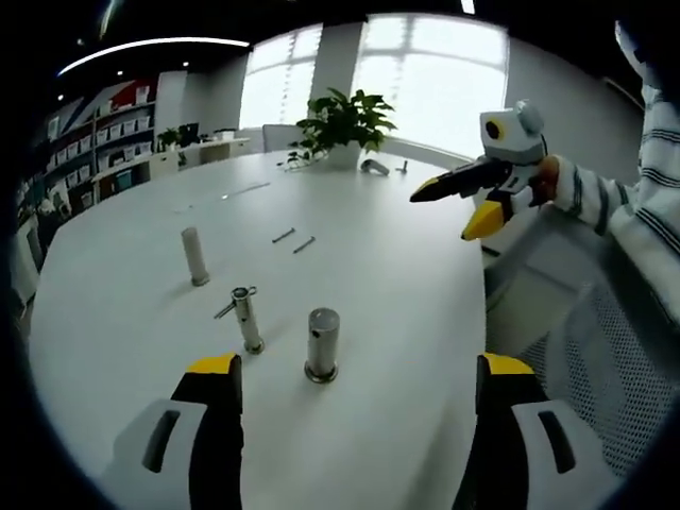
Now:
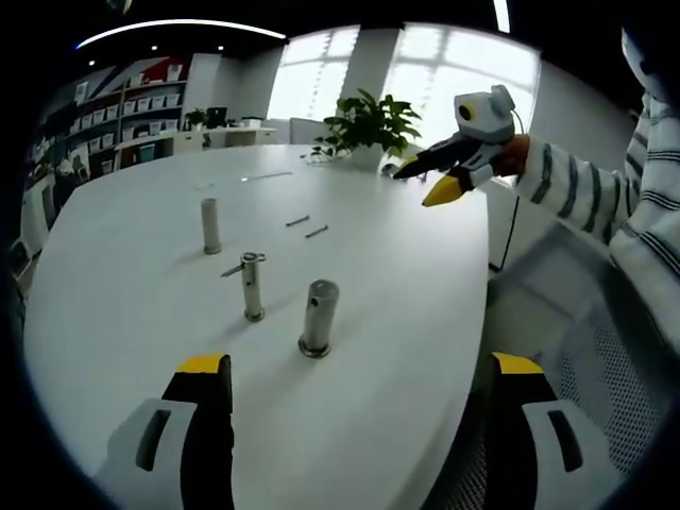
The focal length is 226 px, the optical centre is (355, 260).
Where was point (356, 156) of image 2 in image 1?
[333, 157]
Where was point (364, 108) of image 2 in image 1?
[336, 107]
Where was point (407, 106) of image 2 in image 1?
[379, 99]
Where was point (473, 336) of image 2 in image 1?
[477, 332]
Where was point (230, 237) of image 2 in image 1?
[216, 262]
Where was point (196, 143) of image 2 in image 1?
[171, 164]
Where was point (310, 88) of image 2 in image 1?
[280, 93]
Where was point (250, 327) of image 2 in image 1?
[251, 359]
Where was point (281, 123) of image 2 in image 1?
[253, 132]
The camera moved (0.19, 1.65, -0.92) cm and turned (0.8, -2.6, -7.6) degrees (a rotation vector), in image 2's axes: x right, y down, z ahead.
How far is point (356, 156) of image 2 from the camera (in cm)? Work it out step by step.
In image 1: (333, 157)
Lens distortion: too large to triangulate
Depth: about 88.8 cm
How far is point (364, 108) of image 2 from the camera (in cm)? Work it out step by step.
In image 1: (336, 107)
Lens distortion: too large to triangulate
Depth: about 81.2 cm
